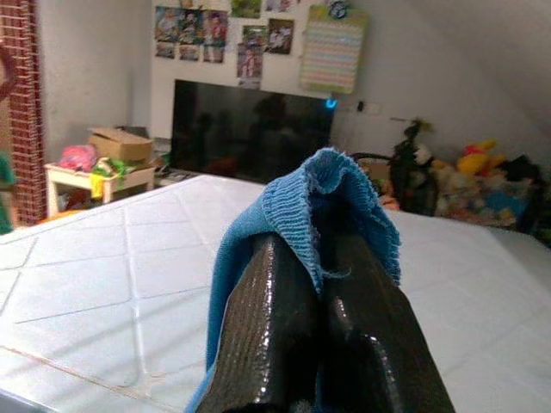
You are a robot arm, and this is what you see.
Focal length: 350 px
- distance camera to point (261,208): 8 cm
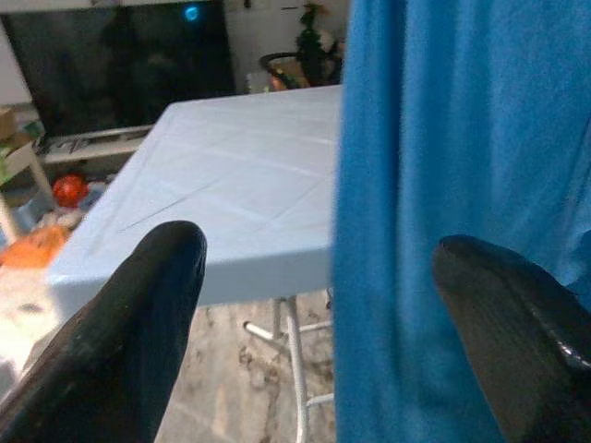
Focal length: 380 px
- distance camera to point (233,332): 123 cm
